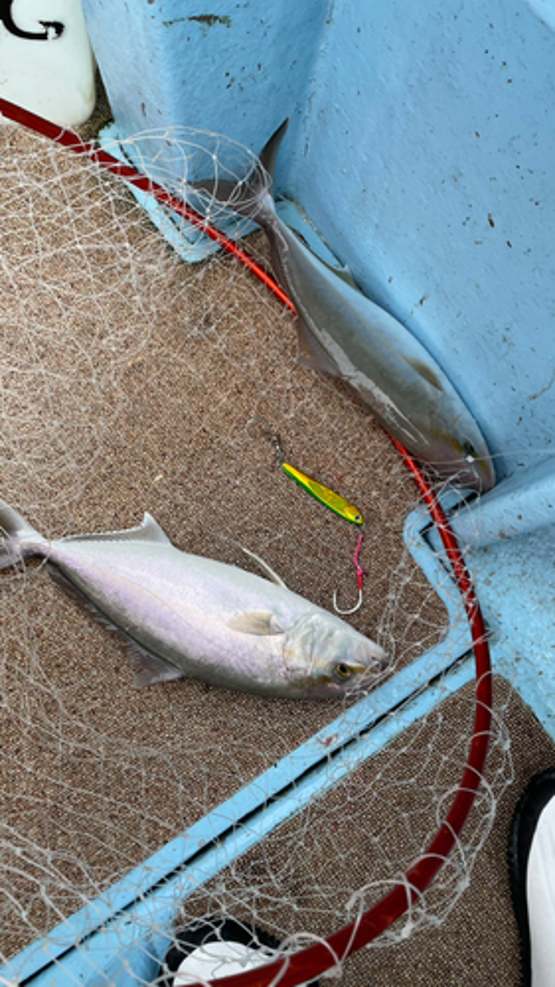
(1) Judging from the image, how far is the fishing lure at 322,498 from the silver fish at 362,342?
Solution: The direct distance between the fishing lure at 322,498 and the silver fish at 362,342 works out to 15.0 centimeters.
(2) Could you estimate how far the silver fish at 362,342 is from the camera?
Solution: Looking through the camera, the silver fish at 362,342 is about 80.8 centimeters away.
(3) Distance between the surface at 305,494 and the surface at 172,233 please
Solution: The direct distance between the surface at 305,494 and the surface at 172,233 works out to 28.5 centimeters.
(4) At what distance from the camera does the surface at 145,725 appear?
Solution: Along the camera's viewing axis, the surface at 145,725 is 79.0 centimeters out.
